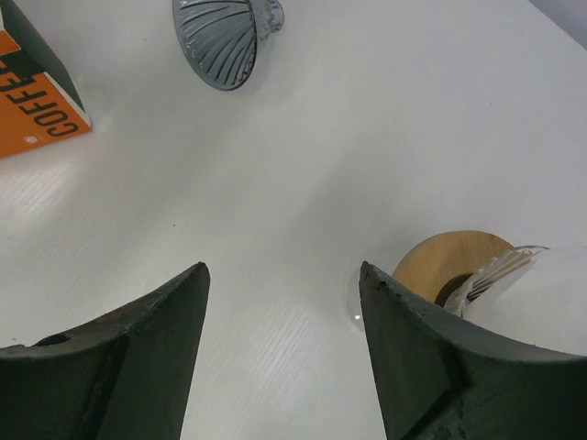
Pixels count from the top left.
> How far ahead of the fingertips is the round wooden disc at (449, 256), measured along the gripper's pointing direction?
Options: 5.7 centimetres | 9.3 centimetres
5.7 centimetres
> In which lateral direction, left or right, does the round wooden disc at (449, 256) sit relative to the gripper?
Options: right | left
right
